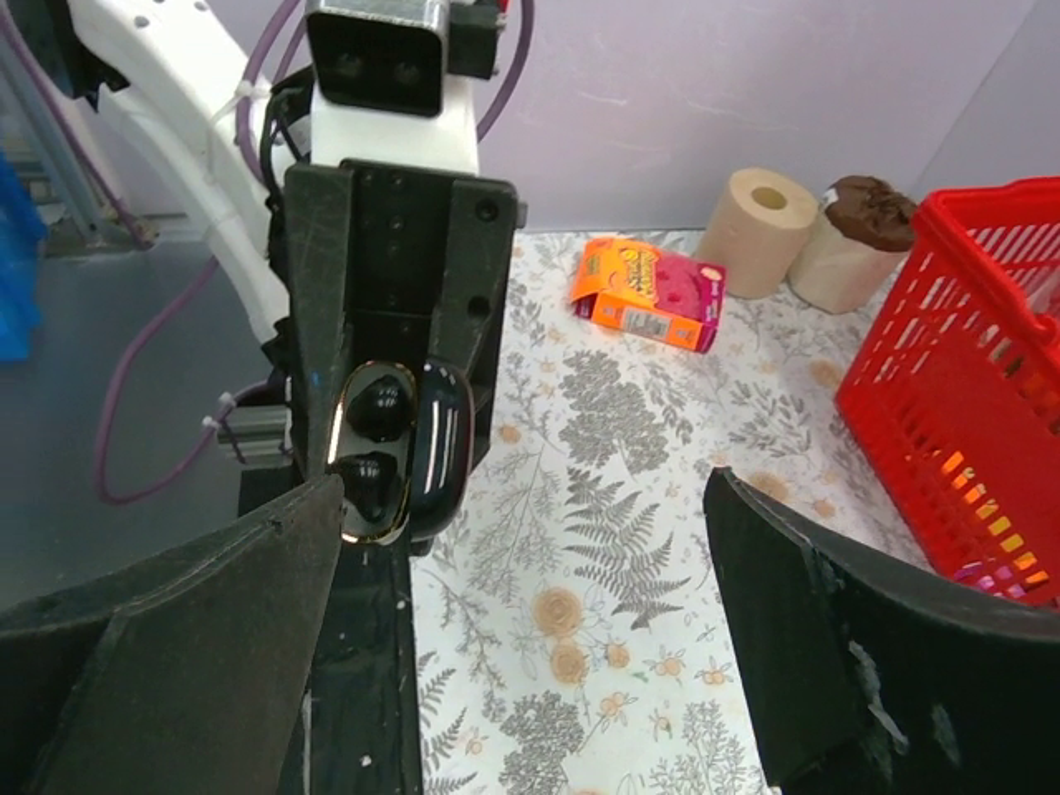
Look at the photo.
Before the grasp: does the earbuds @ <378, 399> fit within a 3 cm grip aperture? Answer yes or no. yes
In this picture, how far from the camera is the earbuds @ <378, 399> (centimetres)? around 18.4 cm
